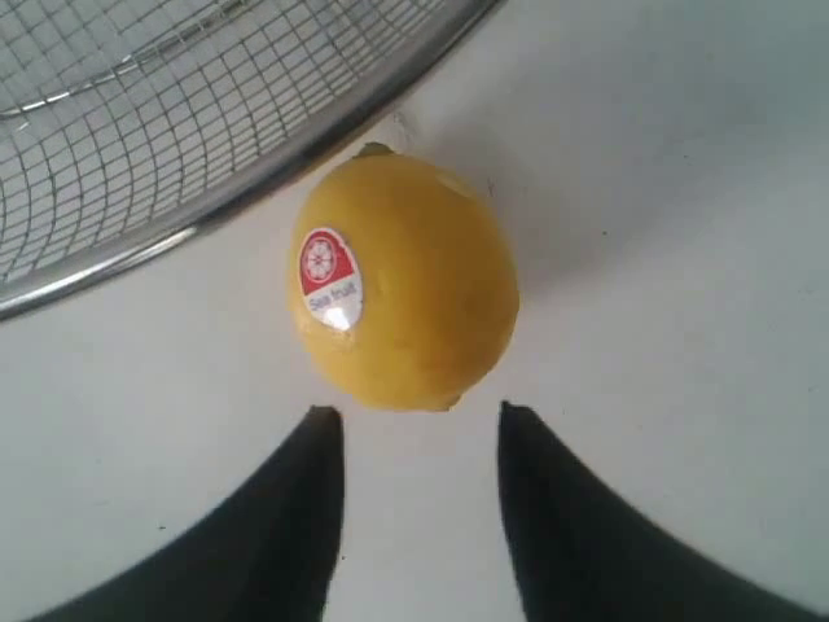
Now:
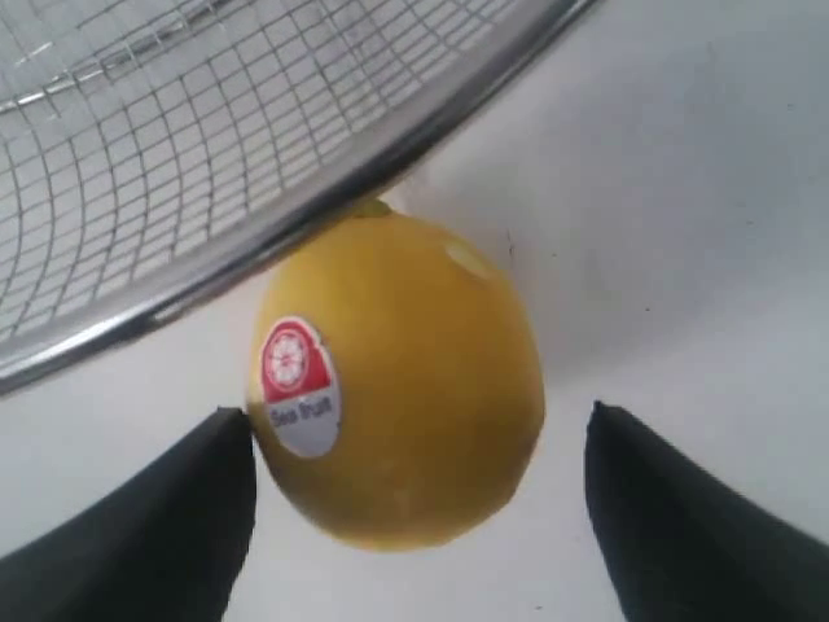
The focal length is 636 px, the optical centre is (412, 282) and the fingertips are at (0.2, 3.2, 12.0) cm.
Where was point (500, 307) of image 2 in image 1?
[480, 215]
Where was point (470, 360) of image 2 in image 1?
[459, 253]
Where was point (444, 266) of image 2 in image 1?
[436, 188]
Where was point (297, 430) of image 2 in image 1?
[330, 310]
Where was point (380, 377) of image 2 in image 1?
[391, 265]
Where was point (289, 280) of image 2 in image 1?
[317, 201]
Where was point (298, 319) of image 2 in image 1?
[327, 228]
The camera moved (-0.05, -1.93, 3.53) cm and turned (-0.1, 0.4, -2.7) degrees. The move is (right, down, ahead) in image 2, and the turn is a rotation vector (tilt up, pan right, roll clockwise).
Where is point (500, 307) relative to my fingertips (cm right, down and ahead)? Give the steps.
Match in image 1: (480, 215)
Lens distortion: small
With the camera's turn undone = (480, 215) rotated by (0.1, -0.4, 2.7) degrees = (479, 217)
Disparity in y = 217 - 307 = -90 px
Pixels from centre = 217 - 282 = -65 px
Depth = (focal length * move down - pixels from centre * move ahead) / disparity = (636 * (-1.93) - (-65) * 3.53) / (-90) = (-1227.48 - (-229.45)) / (-90) = -998.03 / (-90) = 11.1 cm
Right of the camera = (x - centre x) * depth / focal length = (500 - 412) * 11.1 / 636 = 1.5 cm
Down from the camera = (y - centre y) * depth / focal length = (307 - 282) * 11.1 / 636 = 0.4 cm
From the fingertips = (right, down, depth) - fingertips = (1.5, 0.4, 11.1) - (0.2, 3.2, 12.0) = (1.3, -2.8, -0.9) cm
If I closed now, would that point be between the fingertips? no
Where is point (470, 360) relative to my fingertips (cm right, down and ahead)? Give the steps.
Match in image 1: (459, 253)
Lens distortion: small
With the camera's turn undone = (459, 253) rotated by (0.1, -0.4, 2.7) degrees = (456, 254)
Disparity in y = 254 - 360 = -106 px
Pixels from centre = 254 - 282 = -28 px
Depth = (focal length * move down - pixels from centre * move ahead) / disparity = (636 * (-1.93) - (-28) * 3.53) / (-106) = (-1227.48 - (-98.84)) / (-106) = -1128.64 / (-106) = 10.6 cm
Right of the camera = (x - centre x) * depth / focal length = (470 - 412) * 10.6 / 636 = 1.0 cm
Down from the camera = (y - centre y) * depth / focal length = (360 - 282) * 10.6 / 636 = 1.3 cm
From the fingertips = (right, down, depth) - fingertips = (1.0, 1.3, 10.6) - (0.2, 3.2, 12.0) = (0.8, -1.9, -1.4) cm
If I closed now, would that point be between the fingertips? no
